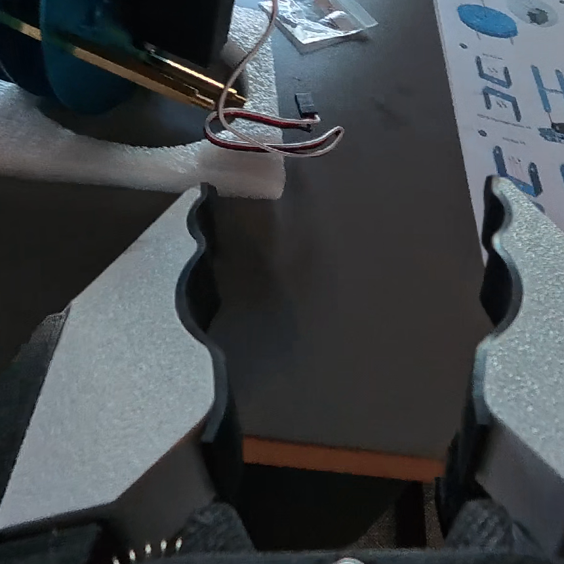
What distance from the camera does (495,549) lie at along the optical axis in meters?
0.057

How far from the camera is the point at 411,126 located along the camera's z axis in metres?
0.271

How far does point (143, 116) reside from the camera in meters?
0.227

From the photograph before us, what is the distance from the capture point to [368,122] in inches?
10.38

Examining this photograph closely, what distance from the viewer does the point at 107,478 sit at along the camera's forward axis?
7.1 cm

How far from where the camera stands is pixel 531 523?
68 mm

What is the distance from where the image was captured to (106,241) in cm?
19.6
